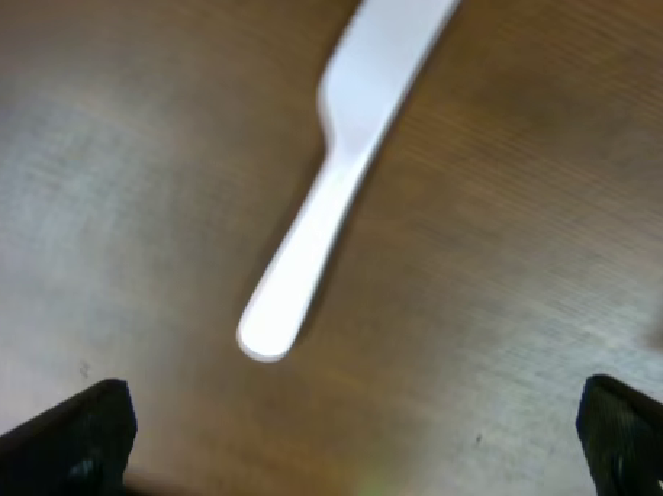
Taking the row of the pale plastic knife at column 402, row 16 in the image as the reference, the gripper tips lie below it.
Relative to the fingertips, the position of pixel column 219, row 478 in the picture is lower.
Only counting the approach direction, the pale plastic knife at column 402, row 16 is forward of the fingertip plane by 6.8 centimetres.
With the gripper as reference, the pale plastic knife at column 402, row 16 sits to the right.
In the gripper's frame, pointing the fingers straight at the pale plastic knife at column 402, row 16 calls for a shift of 1.2 centimetres to the right and 7.0 centimetres up.
